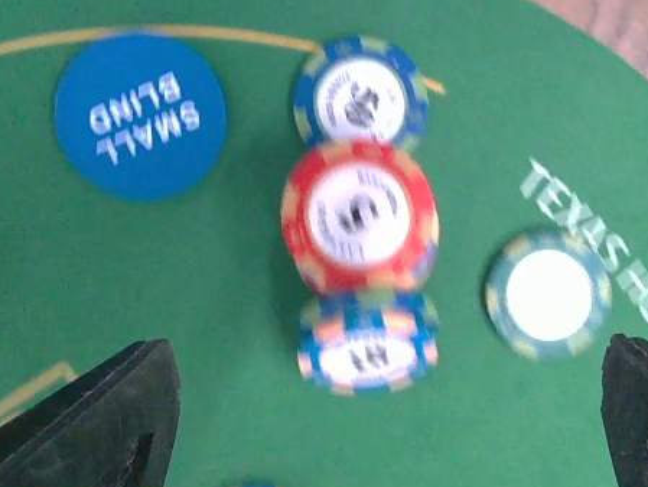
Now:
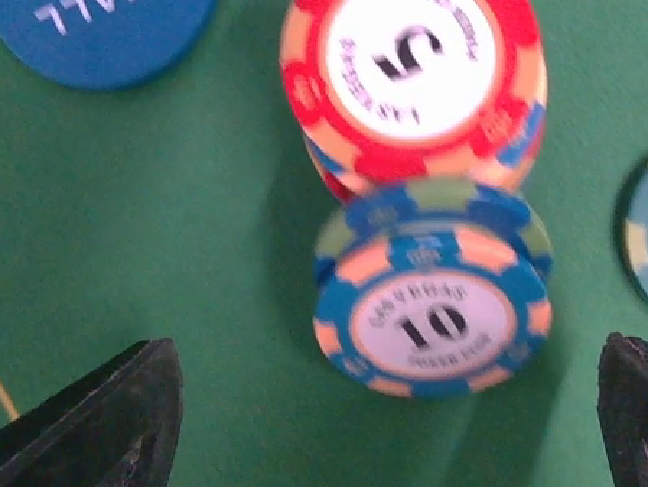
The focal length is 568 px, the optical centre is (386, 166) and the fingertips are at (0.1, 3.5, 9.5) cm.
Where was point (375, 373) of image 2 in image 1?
[334, 384]
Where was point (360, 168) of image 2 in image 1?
[327, 279]
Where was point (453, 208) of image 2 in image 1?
[381, 302]
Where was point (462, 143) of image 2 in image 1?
[387, 267]
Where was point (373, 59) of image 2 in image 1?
[337, 219]
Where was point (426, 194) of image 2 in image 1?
[366, 296]
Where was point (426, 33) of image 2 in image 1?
[369, 204]
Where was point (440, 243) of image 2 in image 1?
[373, 318]
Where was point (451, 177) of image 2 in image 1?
[380, 284]
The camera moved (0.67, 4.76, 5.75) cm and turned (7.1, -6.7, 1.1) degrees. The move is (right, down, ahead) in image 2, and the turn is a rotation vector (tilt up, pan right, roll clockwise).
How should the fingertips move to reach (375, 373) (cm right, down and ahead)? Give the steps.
Same point in image 1: (334, 384)
Lens distortion: small
Without the rotation = (334, 384) rotated by (-7.1, 6.7, -1.1) degrees = (405, 469)
Disparity in y = 469 - 373 = 96 px
Pixels from centre = 469 - 166 = 303 px
Depth = (focal length * move down - pixels from centre * move ahead) / disparity = (568 * 4.76 - 303 * 5.75) / 96 = (2703.68 - 1742.25) / 96 = 961.43 / 96 = 10.0 cm
Right of the camera = (x - centre x) * depth / focal length = (375 - 386) * 10.0 / 568 = -0.2 cm
Down from the camera = (y - centre y) * depth / focal length = (373 - 166) * 10.0 / 568 = 3.6 cm
Offset = (right, down, depth) - fingertips = (-0.2, 3.6, 10.0) - (0.1, 3.5, 9.5) = (-0.3, 0.1, 0.5) cm
Is that point where the fingertips would close? yes
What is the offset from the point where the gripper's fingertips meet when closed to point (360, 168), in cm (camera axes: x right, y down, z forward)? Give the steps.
Same point in image 1: (327, 279)
Lens distortion: small
Without the rotation = (327, 279) rotated by (-7.1, 6.7, -1.1) degrees = (396, 354)
Disparity in y = 354 - 168 = 186 px
Pixels from centre = 354 - 166 = 188 px
Depth = (focal length * move down - pixels from centre * move ahead) / disparity = (568 * 4.76 - 188 * 5.75) / 186 = (2703.68 - 1081) / 186 = 1622.68 / 186 = 8.7 cm
Right of the camera = (x - centre x) * depth / focal length = (360 - 386) * 8.7 / 568 = -0.4 cm
Down from the camera = (y - centre y) * depth / focal length = (168 - 166) * 8.7 / 568 = 0.0 cm
Offset = (right, down, depth) - fingertips = (-0.4, 0.0, 8.7) - (0.1, 3.5, 9.5) = (-0.5, -3.5, -0.8) cm
Is that point where the fingertips would close? no
